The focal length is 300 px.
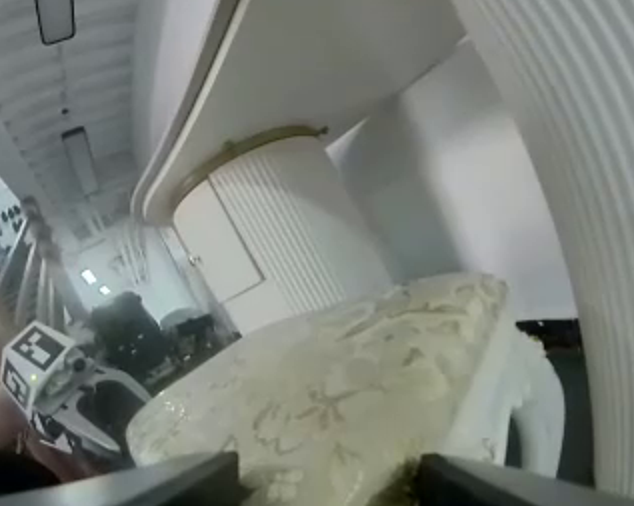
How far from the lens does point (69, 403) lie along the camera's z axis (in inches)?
10.29

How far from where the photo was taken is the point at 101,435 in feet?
0.810

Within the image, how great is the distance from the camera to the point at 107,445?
23.9cm

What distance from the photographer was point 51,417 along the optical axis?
239 millimetres

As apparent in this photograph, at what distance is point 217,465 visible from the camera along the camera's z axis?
6.8 cm

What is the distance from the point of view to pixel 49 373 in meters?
0.253

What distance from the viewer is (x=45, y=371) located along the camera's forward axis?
0.251m

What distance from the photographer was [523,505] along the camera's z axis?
1.62 inches
